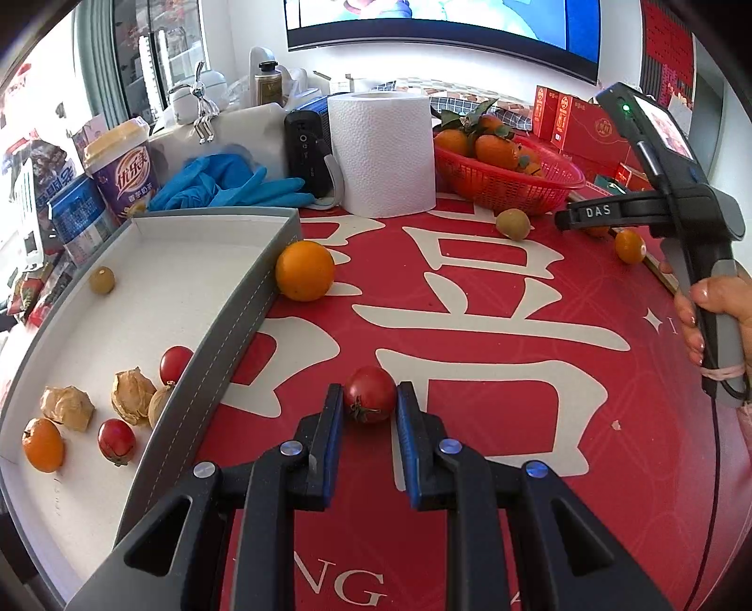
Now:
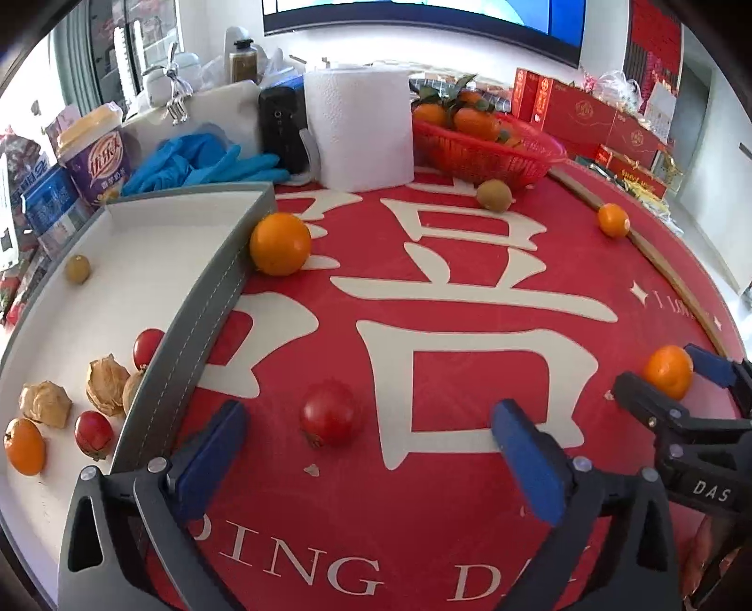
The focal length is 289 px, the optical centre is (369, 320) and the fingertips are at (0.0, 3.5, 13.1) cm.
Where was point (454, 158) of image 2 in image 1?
[474, 185]
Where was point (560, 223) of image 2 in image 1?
[578, 251]
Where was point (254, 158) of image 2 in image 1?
[280, 181]
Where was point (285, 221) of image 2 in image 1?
[310, 248]
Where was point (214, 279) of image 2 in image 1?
[241, 302]
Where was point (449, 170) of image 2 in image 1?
[470, 197]
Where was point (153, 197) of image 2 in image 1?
[180, 214]
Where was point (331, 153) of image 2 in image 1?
[355, 179]
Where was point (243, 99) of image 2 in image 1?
[269, 122]
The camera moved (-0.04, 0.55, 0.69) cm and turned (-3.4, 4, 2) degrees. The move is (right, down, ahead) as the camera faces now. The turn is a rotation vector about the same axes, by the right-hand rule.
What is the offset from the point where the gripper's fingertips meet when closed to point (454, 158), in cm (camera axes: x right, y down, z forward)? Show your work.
In image 1: (474, 185)
Lens distortion: too large to triangulate
Depth ≈ 20.5 cm
Right of the camera ≈ 7.1 cm
Down from the camera ≈ -13.5 cm
Offset = (right, down, depth) − fingertips = (7.1, -13.5, 20.5) − (0.0, 3.5, 13.1) = (7.1, -17.0, 7.4) cm
Between the fingers? no
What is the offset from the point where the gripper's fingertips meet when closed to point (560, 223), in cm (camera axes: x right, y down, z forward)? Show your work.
In image 1: (578, 251)
Lens distortion: too large to triangulate
Depth ≈ 20.0 cm
Right of the camera ≈ 16.6 cm
Down from the camera ≈ -8.4 cm
Offset = (right, down, depth) − fingertips = (16.6, -8.4, 20.0) − (0.0, 3.5, 13.1) = (16.6, -11.9, 6.9) cm
Between the fingers? no
